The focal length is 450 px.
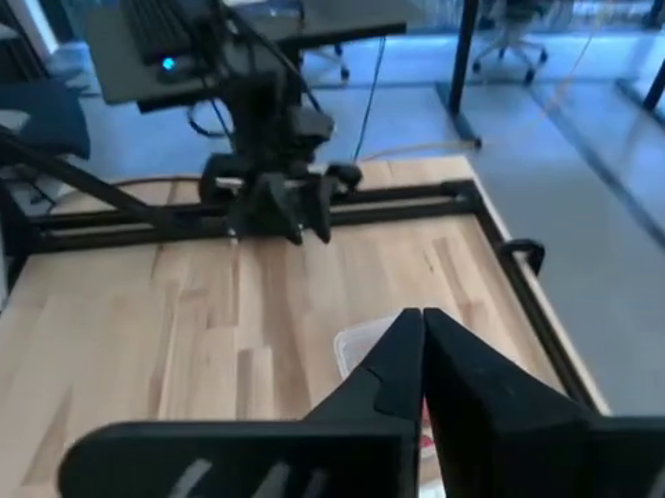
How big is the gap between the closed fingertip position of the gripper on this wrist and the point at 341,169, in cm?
44.8

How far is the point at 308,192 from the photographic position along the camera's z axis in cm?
52.6

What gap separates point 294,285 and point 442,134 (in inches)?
87.22

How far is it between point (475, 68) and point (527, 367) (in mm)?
3234

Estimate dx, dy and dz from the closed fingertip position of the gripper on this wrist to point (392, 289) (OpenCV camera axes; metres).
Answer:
(0.069, 0.043, 0.566)

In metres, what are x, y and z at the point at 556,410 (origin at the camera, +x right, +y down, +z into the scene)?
(0.030, 0.022, 0.056)

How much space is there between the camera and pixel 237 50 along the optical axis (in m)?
0.486

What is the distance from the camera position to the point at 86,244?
29.22 inches

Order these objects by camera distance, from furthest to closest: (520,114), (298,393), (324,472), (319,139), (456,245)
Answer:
1. (520,114)
2. (456,245)
3. (298,393)
4. (319,139)
5. (324,472)

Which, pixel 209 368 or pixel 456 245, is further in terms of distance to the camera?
pixel 456 245

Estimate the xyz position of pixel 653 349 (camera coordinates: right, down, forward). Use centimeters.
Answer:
(119.8, 37.7, 153.9)

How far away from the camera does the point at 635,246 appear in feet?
6.374

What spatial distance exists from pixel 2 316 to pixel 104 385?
20.2 centimetres

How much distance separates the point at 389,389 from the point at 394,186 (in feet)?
2.614

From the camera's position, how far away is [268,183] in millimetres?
486

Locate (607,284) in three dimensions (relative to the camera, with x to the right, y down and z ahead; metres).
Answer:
(1.166, 0.150, 1.776)

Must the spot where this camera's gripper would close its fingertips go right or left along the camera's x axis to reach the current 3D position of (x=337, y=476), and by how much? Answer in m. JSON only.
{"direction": "left", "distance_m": 0.023}

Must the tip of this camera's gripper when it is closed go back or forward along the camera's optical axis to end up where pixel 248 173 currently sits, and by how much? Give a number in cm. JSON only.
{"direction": "forward", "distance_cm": 37.8}

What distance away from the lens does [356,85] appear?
3092 millimetres

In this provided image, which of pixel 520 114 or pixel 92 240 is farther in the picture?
pixel 520 114

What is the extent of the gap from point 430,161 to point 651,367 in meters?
1.272

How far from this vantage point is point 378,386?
0.217 feet

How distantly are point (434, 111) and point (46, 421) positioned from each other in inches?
107.34

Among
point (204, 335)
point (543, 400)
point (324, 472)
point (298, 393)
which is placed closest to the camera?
point (324, 472)

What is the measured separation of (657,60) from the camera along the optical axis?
3.449 m

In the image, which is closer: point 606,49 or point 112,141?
point 112,141

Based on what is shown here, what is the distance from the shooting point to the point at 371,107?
287.7 cm
